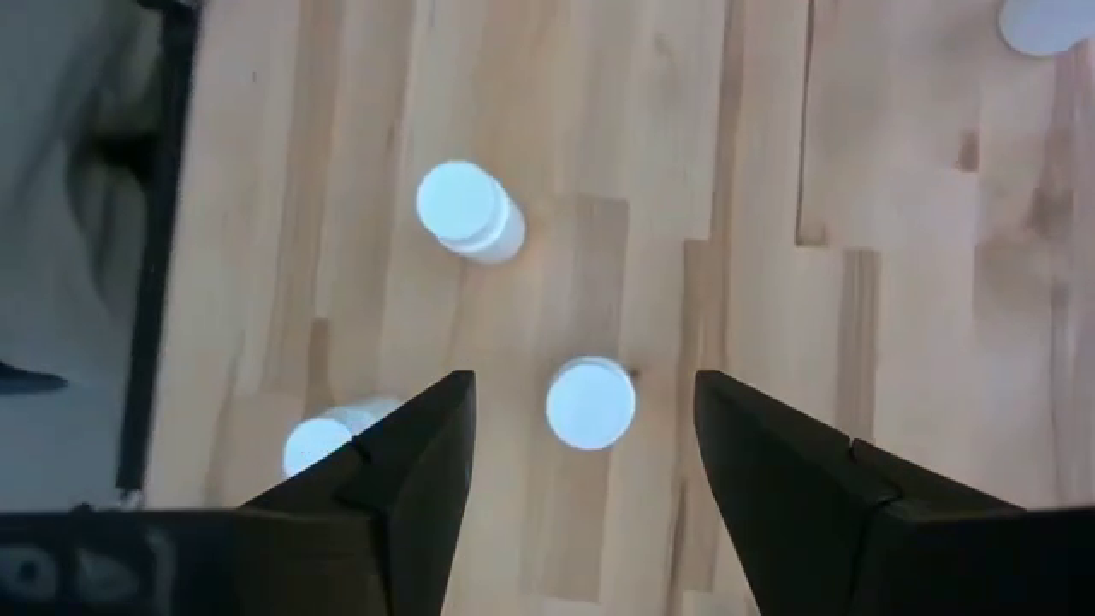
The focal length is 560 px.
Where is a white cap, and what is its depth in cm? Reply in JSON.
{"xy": [591, 394], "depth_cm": 23.4}
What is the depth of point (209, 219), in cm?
34.0
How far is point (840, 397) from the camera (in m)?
0.286
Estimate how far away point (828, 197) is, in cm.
29.3
